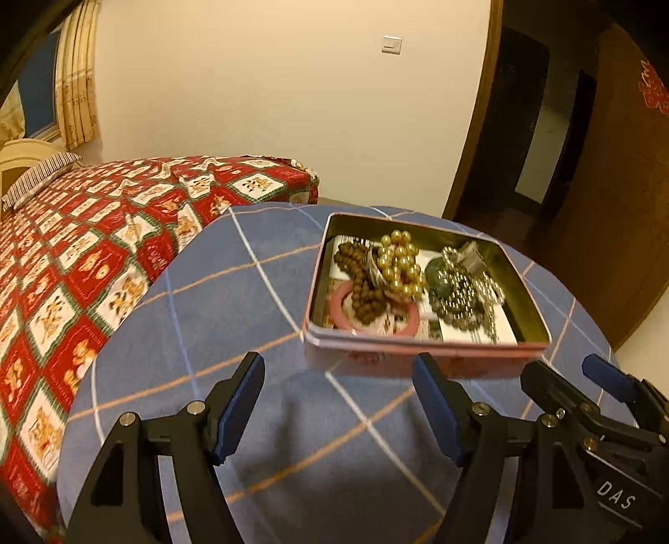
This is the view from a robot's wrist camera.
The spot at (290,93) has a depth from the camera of 105.9 centimeters.
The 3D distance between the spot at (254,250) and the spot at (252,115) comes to 137.9 centimeters.
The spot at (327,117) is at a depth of 112.1 centimeters.
